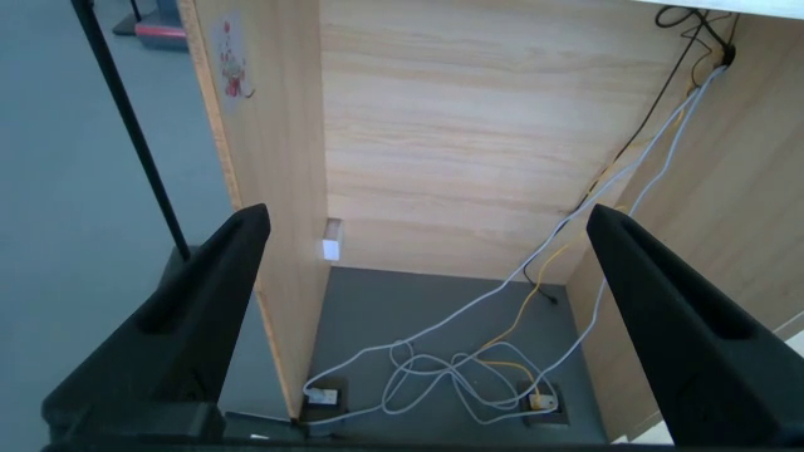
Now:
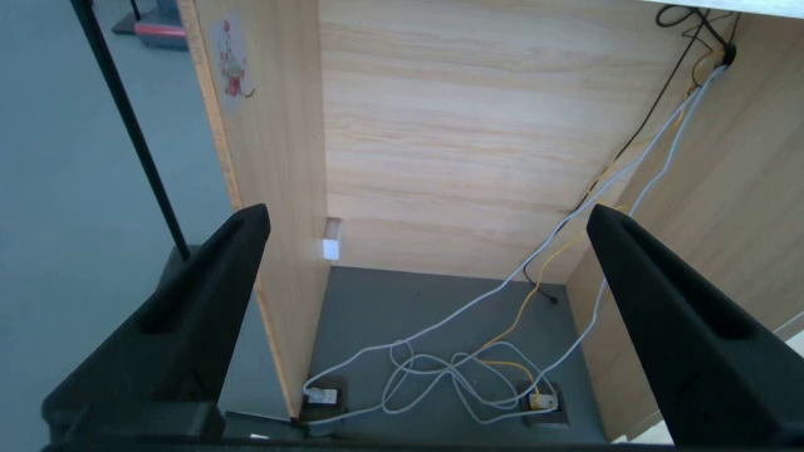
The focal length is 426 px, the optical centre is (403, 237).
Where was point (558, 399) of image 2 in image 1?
[558, 400]
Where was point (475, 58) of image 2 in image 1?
[475, 59]
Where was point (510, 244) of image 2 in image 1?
[510, 244]
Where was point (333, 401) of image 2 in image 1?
[333, 401]
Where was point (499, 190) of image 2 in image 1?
[499, 190]
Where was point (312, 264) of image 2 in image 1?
[312, 264]
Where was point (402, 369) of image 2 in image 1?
[402, 370]
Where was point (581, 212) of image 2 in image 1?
[580, 213]
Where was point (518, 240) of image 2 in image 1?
[518, 240]
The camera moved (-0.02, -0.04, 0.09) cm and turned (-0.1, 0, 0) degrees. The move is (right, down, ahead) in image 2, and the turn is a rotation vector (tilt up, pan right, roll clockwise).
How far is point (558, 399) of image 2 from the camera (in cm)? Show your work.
In image 1: (558, 400)
Lens distortion: small
Without the rotation = (558, 400) rotated by (0.1, 0, 0) degrees = (558, 399)
Parallax in x = 558 - 558 = 0 px, too small to triangulate
Depth: about 105.5 cm
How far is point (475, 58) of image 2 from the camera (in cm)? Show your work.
In image 1: (475, 59)
Lens distortion: small
Without the rotation = (475, 59) rotated by (0.1, 0, 0) degrees = (475, 58)
Parallax in x = 475 - 475 = 0 px, too small to triangulate
Depth: about 79.3 cm
